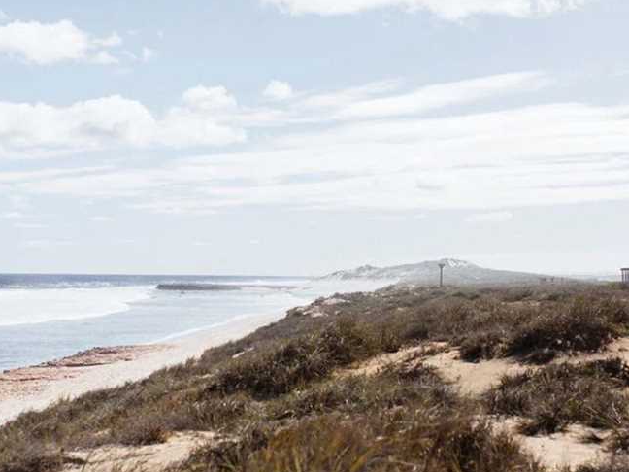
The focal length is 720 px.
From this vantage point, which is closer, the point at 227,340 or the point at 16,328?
the point at 227,340

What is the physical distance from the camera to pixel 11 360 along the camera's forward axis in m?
27.3

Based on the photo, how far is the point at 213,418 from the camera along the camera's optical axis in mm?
9728

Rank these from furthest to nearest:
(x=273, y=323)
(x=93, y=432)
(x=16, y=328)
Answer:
(x=16, y=328) > (x=273, y=323) > (x=93, y=432)

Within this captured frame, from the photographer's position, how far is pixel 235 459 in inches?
222

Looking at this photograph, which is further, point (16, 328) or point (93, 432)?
point (16, 328)

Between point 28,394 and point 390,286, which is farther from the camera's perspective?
point 390,286

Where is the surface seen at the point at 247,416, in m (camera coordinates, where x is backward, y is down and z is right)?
(-9.50, 2.38, -0.89)

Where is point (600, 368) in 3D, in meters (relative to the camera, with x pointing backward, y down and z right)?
(-10.73, 2.02, 4.36)

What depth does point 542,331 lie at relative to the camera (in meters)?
12.6

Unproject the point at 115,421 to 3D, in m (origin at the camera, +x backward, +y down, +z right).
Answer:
(-11.35, 2.90, -3.11)

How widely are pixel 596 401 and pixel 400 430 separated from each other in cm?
411

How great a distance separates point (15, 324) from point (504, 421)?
129 feet

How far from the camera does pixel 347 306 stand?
3523 cm

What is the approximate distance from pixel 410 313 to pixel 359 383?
9663 millimetres

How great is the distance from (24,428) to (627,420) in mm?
9085

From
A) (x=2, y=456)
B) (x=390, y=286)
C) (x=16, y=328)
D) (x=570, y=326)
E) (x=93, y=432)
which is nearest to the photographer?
(x=2, y=456)

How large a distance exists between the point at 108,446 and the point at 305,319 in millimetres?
18535

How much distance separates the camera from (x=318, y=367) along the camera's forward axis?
1254 centimetres

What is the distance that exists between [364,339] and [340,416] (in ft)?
23.1

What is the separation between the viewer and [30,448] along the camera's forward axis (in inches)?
306

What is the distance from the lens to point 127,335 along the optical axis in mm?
37209

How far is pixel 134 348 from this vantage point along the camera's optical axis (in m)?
30.0
